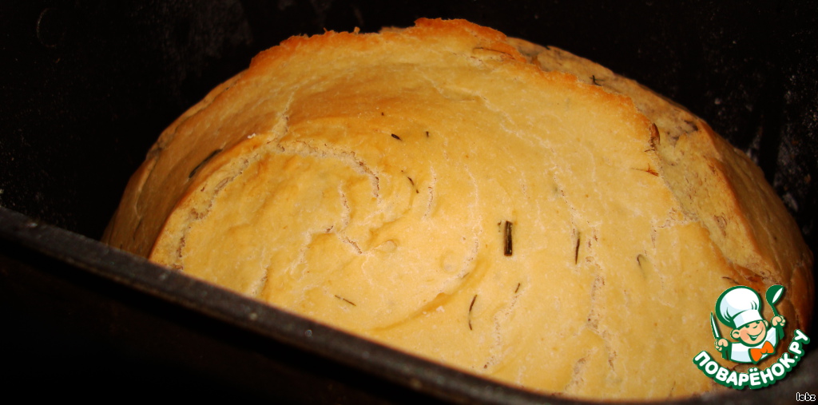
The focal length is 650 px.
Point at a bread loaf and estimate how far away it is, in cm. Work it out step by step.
Pixel: (468, 210)
Edges: (154, 151), (812, 264)
Size in pixels = √((812 − 154)² + (264 − 151)²) = 668 px
Actual size ≈ 17.0 cm
Depth = focal length × actual size / size in pixels = 650 × 17.0 / 668 = 16.5 cm
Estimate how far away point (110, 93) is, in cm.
20.1
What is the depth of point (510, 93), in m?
0.183
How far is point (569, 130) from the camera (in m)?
0.175
